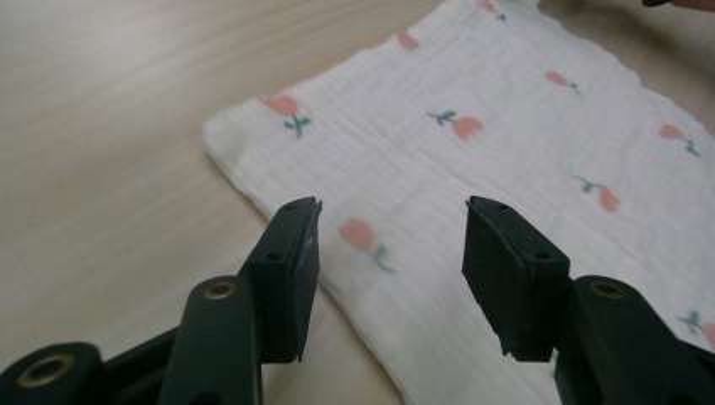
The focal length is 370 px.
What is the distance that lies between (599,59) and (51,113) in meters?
0.342

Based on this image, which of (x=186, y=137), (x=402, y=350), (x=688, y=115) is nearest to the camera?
(x=402, y=350)

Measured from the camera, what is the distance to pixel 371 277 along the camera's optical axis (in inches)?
5.66

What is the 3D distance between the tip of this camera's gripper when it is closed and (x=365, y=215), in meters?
0.046

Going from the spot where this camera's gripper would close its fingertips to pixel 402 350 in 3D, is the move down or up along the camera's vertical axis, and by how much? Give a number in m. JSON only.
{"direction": "down", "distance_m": 0.047}

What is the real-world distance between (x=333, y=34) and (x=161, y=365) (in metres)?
0.202

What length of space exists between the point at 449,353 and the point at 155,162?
137 millimetres

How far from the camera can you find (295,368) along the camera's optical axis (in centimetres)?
12.1

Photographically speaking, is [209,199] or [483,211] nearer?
[483,211]

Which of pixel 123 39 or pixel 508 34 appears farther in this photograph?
pixel 508 34

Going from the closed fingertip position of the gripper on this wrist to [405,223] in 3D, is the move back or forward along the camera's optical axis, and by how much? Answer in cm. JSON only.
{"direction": "forward", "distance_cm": 4.8}

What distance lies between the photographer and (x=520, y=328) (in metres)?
0.073

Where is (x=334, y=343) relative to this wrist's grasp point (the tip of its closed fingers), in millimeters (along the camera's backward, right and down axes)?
(-15, -18, 43)

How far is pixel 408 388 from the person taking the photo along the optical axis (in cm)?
12.6

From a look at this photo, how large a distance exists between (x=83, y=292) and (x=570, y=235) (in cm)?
20.0

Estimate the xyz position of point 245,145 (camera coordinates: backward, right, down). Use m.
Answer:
(-0.162, -0.049, -0.025)

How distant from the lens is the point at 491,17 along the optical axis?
0.886ft

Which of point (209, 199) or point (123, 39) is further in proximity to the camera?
point (123, 39)

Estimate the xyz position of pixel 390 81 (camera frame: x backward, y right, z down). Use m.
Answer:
(-0.207, 0.020, -0.068)

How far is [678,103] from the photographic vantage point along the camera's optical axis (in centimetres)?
26.6

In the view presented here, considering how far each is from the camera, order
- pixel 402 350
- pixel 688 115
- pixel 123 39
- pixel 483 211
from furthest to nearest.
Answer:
1. pixel 688 115
2. pixel 123 39
3. pixel 402 350
4. pixel 483 211

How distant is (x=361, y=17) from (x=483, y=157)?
12.1cm

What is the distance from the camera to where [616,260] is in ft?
0.560

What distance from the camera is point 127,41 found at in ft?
0.586

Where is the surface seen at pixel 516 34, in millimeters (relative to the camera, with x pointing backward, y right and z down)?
(-265, 118, -122)

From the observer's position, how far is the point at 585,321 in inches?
2.37

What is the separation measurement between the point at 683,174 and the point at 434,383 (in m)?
0.211
